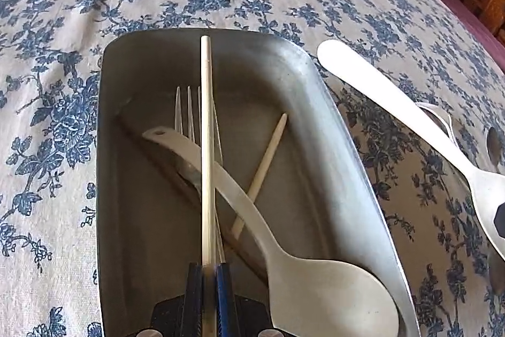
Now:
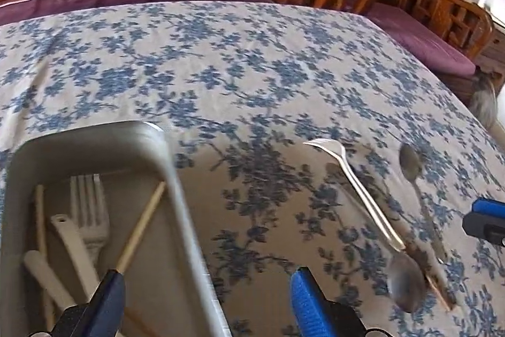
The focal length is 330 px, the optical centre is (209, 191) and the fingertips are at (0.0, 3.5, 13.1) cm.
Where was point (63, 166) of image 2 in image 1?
[164, 74]
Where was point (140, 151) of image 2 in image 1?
[264, 72]
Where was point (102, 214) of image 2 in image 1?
[218, 138]
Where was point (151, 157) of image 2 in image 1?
[276, 80]
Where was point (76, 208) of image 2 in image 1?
[182, 126]
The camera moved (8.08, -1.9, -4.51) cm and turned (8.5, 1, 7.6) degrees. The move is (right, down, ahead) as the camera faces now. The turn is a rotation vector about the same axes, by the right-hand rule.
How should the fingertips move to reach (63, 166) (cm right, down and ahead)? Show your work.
In image 1: (164, 74)
Lens distortion: too large to triangulate
Estimated depth: about 25.4 cm
Right of the camera: about -12.1 cm
Down from the camera: about -2.1 cm
Offset = (right, down, depth) - fingertips = (-12.1, -2.1, 25.4) - (0.0, 3.5, 13.1) = (-12.1, -5.6, 12.3) cm
Is that point where the fingertips would close? no
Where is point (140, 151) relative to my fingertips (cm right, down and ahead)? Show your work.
In image 1: (264, 72)
Lens distortion: small
Without the rotation = (264, 72) rotated by (-8.5, -1, -7.6) degrees = (244, 119)
Parallax in x = 244 - 140 = 104 px
Pixels from centre = 244 - 209 = 35 px
Depth = (focal length * move right - pixels from centre * move ahead) / parallax = (330 * 8.08 - 35 * (-4.51)) / 104 = (2666.4 - (-157.85)) / 104 = 2824.25 / 104 = 27.2 cm
Right of the camera: about -5.8 cm
Down from the camera: about -3.4 cm
Offset = (right, down, depth) - fingertips = (-5.8, -3.4, 27.2) - (0.0, 3.5, 13.1) = (-5.8, -6.9, 14.1) cm
Is that point where the fingertips would close? no
